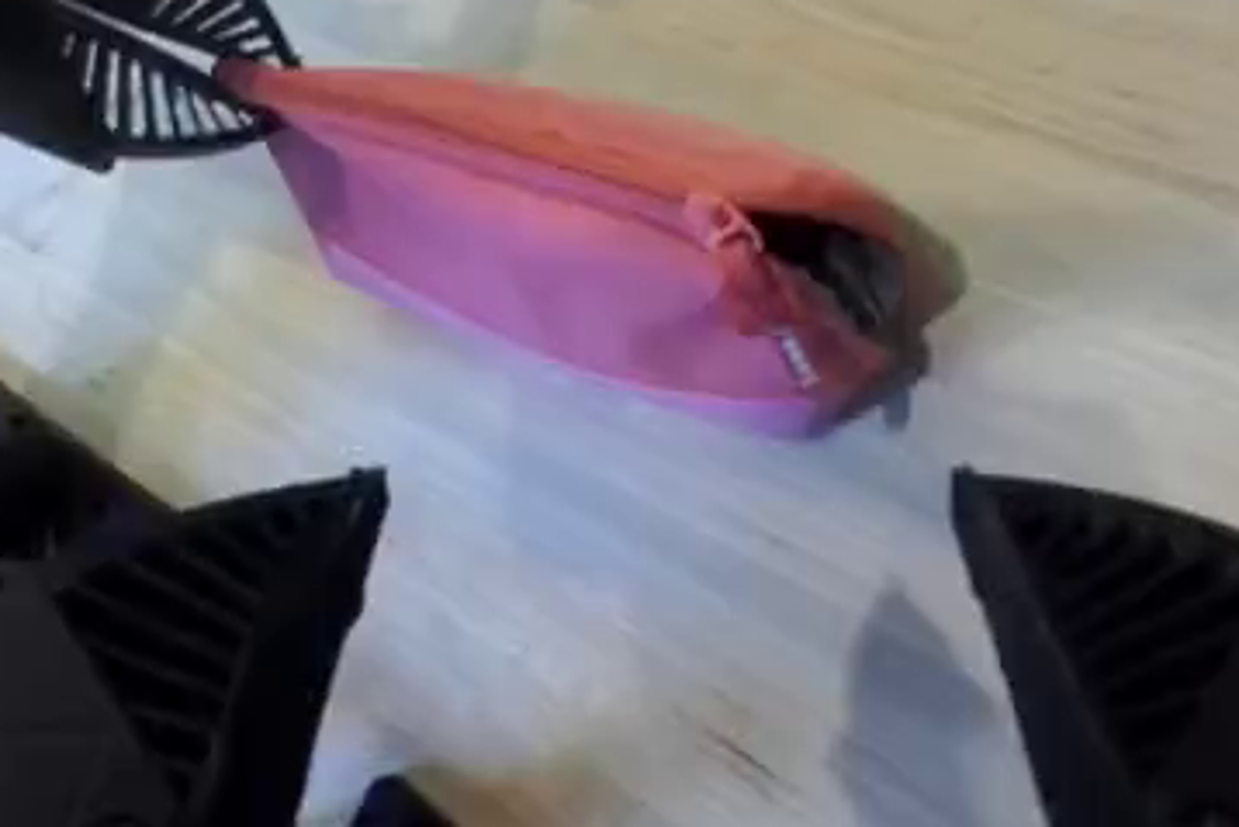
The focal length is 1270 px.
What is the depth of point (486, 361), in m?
0.446
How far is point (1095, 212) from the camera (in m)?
0.356
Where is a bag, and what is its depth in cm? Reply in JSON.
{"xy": [607, 233], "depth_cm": 33.3}
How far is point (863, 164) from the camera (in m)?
0.391
